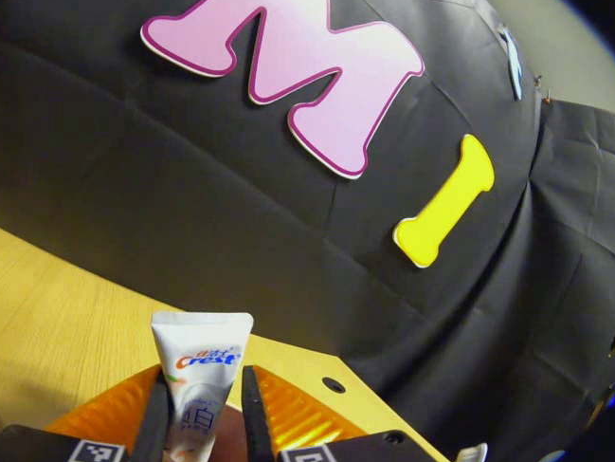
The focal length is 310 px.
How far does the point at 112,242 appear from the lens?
33.7 centimetres

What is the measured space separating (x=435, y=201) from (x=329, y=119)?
29.0cm

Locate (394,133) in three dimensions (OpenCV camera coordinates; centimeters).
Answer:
(15.0, -17.3, 45.7)

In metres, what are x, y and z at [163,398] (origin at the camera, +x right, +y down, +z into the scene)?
(-0.051, 0.076, 0.092)

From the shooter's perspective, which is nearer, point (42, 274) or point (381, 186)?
point (42, 274)

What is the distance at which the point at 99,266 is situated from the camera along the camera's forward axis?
34.3cm

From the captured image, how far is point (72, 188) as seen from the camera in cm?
28.3

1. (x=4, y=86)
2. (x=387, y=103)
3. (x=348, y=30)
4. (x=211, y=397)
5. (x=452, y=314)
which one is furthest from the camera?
(x=452, y=314)

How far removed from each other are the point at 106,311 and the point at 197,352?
0.285 meters

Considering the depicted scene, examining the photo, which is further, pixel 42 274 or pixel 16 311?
pixel 42 274

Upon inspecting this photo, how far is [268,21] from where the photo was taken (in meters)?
0.297

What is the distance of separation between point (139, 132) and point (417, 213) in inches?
18.98

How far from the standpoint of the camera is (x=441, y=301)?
73.2 cm

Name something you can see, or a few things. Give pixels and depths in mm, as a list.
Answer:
- white plastic toothpaste tube (200, 373): 102 mm

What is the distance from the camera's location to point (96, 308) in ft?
0.929

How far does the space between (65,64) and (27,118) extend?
0.087m

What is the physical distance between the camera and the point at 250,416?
9.3cm

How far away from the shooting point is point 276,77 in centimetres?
33.5
